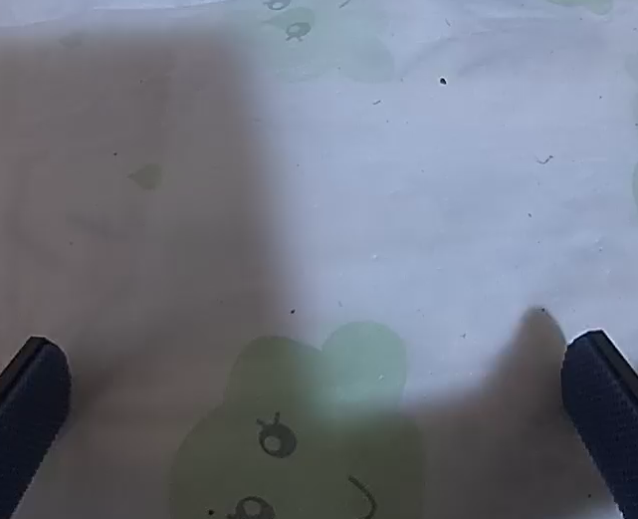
1. Between the point at <307, 266> and the point at <448, 221>, what's the distance in mm?
32 millimetres
2. Check whether the distance from the camera to the point at <2, 467> is below 140 millimetres.
yes
3. How far back from the lens is the point at <181, 277> in mm?
126 millimetres
4. Which of these two is further from the camera: the point at <68, 380>, the point at <504, 164>?
the point at <504, 164>
5. Depth estimate for the point at <448, 221>, please. Give it in mm.
131 millimetres
